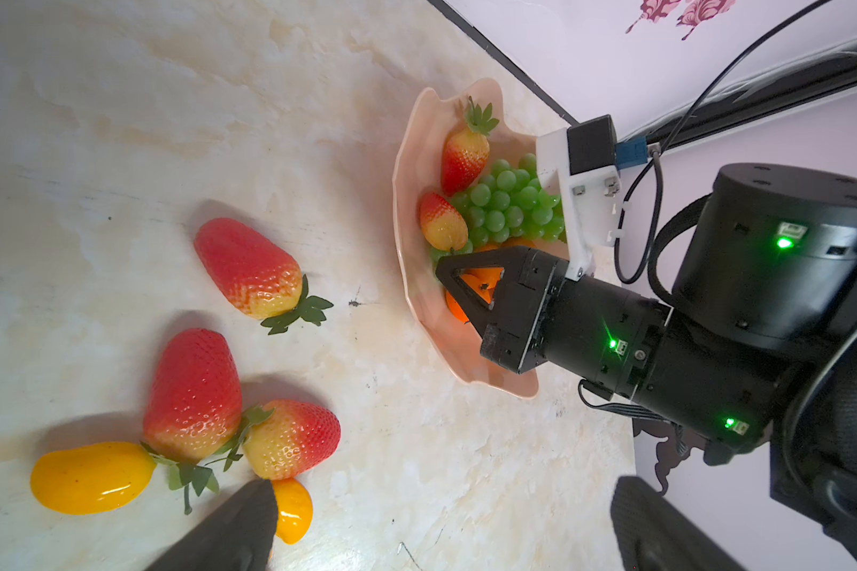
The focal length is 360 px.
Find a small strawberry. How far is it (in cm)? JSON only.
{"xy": [294, 439], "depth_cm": 19.8}
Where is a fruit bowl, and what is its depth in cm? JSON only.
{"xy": [433, 121], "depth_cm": 27.8}
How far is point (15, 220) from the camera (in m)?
0.153
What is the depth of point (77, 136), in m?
0.169
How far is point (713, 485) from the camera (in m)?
0.623
